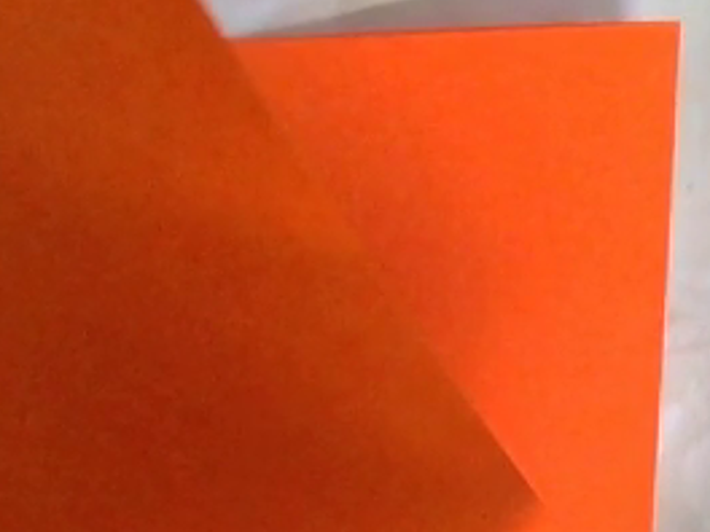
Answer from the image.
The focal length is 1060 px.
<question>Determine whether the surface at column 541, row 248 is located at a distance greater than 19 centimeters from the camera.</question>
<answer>No</answer>
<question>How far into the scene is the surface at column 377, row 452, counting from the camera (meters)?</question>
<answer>About 0.082 meters</answer>
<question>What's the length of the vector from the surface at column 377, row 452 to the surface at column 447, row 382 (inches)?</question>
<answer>About 0.3 inches</answer>
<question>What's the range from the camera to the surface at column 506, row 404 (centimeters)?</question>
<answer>About 9.3 centimeters</answer>
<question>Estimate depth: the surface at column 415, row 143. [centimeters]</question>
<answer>About 8.1 centimeters</answer>
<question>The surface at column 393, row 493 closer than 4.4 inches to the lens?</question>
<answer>Yes</answer>
